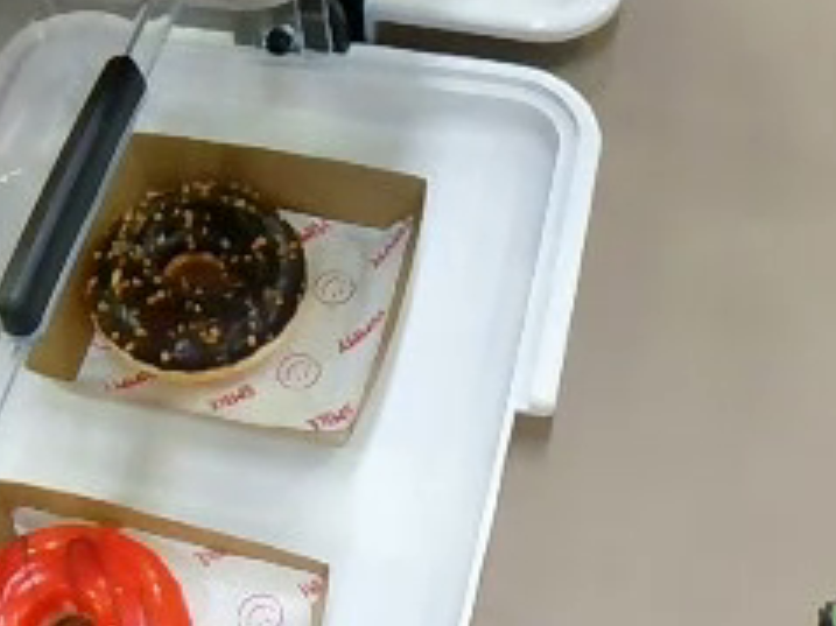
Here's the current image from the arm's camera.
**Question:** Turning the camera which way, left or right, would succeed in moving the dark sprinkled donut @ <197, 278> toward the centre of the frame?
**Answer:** left

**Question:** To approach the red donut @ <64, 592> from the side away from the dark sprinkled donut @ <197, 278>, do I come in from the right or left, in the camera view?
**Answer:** left

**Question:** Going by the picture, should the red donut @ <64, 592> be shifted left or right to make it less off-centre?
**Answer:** right

